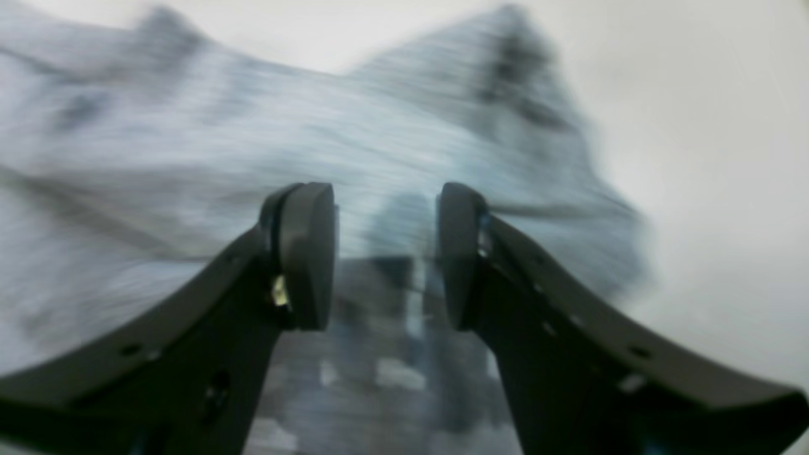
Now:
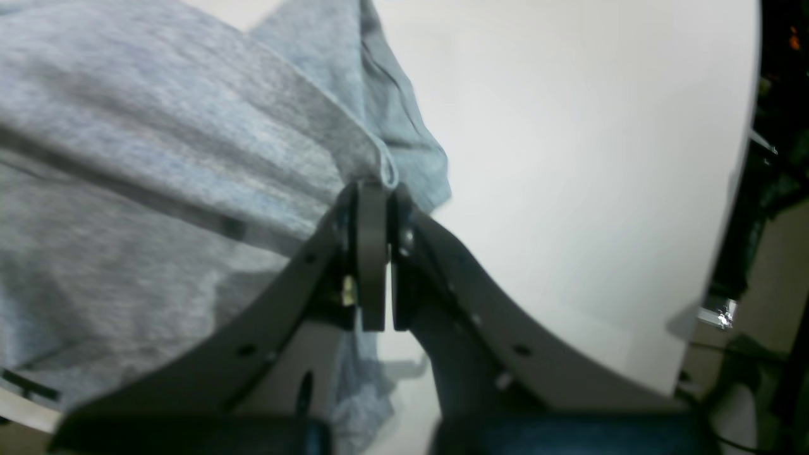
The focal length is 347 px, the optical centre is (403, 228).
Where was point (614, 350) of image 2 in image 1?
out of view
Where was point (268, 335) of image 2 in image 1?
on the gripper
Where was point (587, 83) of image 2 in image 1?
out of view
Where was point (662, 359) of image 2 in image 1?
out of view
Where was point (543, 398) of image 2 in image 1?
on the gripper
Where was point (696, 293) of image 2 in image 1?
out of view
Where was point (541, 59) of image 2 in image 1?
[749, 61]
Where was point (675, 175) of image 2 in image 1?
out of view
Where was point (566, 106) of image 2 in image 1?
[792, 126]
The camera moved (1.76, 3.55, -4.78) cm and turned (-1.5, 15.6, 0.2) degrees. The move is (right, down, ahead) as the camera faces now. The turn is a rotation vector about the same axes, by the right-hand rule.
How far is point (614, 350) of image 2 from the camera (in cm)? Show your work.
In image 1: out of view, so can't triangulate
Depth by eye ≈ 30.6 cm
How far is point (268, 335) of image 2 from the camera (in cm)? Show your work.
In image 1: it moves with the camera, so can't triangulate
Depth by eye ≈ 6.2 cm
